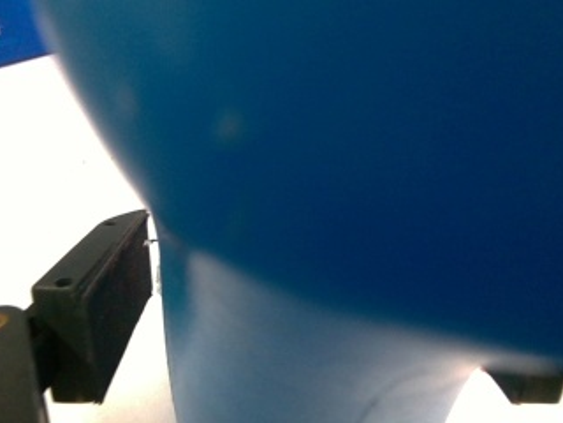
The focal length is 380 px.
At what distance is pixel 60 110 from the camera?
0.283m

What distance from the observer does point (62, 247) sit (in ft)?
0.614

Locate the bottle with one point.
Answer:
[372,159]

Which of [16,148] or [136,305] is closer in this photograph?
[136,305]

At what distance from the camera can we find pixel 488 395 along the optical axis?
15.6cm

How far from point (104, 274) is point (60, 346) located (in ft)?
0.047

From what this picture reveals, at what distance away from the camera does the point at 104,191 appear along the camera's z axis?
0.221 meters

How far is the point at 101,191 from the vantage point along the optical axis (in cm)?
22.0

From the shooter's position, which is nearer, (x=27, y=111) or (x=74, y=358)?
(x=74, y=358)

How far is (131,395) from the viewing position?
14.0cm

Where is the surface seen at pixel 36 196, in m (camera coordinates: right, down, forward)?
(-0.144, -0.009, 0.212)

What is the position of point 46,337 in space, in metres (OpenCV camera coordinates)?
(-0.041, 0.022, 0.063)

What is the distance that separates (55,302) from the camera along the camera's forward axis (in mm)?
63

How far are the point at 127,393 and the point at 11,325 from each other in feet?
0.316

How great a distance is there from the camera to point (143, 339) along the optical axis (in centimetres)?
15.8

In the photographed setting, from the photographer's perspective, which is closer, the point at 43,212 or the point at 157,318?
the point at 157,318

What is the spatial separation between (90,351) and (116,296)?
0.013 meters
